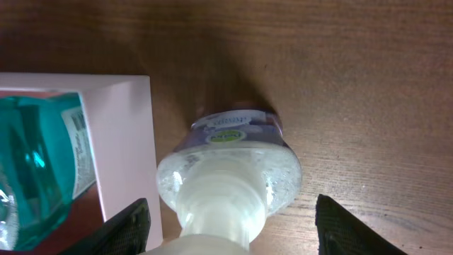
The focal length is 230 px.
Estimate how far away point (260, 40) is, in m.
0.194
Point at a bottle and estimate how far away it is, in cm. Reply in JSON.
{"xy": [47, 176], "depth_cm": 11.8}
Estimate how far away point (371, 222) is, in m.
0.235
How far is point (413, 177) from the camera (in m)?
0.216
